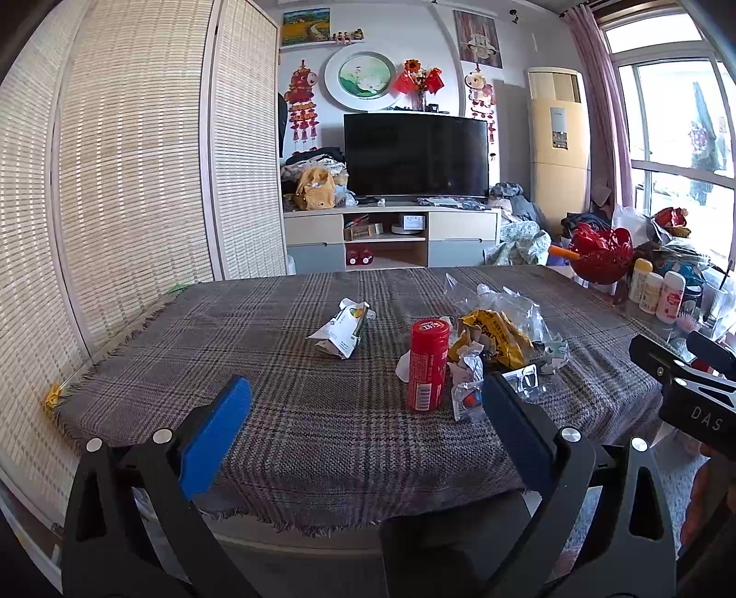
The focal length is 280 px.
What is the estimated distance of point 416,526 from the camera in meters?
0.253

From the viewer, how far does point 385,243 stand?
1785 millimetres

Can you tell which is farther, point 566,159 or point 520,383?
point 566,159

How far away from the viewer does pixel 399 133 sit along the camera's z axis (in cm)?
174.5

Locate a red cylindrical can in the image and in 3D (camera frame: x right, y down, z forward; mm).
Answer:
[428,365], at (51, 58, 234)

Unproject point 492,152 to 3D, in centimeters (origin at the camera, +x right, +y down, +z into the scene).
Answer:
(99.8, -116.1, 190.5)

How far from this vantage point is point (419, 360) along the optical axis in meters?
0.234

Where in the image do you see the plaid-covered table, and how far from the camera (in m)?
[295, 414], 0.257 m

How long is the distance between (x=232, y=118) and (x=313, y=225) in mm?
909

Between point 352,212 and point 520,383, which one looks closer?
point 520,383

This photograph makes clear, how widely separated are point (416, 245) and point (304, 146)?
1.130 m

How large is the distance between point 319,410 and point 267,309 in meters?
0.284

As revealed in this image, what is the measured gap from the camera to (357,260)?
1787 mm

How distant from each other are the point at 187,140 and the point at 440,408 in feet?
2.772

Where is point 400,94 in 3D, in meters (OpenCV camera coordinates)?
(0.241, -1.524, 1.740)

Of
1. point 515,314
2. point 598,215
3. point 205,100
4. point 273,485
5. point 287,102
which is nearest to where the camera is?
point 273,485

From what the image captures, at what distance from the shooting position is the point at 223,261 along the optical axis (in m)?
0.785

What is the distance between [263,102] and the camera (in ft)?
2.888

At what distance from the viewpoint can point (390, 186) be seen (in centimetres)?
187.3
